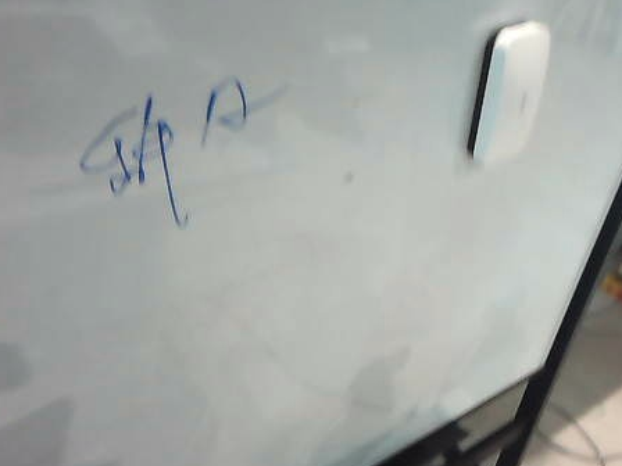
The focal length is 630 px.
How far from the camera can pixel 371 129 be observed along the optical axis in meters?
0.53

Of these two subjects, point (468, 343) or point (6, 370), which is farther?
point (468, 343)

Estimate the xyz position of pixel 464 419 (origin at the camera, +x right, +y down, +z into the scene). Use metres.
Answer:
(0.228, 0.279, 0.916)

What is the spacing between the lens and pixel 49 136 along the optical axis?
15.06 inches

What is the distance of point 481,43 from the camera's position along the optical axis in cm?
55.3

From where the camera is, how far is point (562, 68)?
0.64 metres

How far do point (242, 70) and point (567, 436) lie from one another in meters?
1.42

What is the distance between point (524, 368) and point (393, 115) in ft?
1.91

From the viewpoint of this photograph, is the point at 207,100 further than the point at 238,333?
No

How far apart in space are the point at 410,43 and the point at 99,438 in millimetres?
398

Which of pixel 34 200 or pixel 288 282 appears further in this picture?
pixel 288 282

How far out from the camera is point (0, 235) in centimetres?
39.3

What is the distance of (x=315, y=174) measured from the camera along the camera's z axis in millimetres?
512

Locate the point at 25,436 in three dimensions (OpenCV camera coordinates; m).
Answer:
(-0.202, 0.145, 0.469)

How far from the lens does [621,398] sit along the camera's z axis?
1.66 meters

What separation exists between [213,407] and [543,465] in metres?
1.14

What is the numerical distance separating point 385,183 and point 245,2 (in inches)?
8.43

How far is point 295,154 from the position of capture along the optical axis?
1.613 feet

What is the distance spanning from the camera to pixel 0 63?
351 mm

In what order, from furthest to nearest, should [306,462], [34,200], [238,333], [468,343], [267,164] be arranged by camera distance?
[468,343], [306,462], [238,333], [267,164], [34,200]

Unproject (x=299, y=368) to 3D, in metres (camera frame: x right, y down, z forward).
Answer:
(-0.011, 0.133, 0.616)

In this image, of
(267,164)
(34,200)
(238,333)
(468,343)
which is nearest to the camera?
(34,200)

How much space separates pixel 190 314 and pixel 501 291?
1.448ft
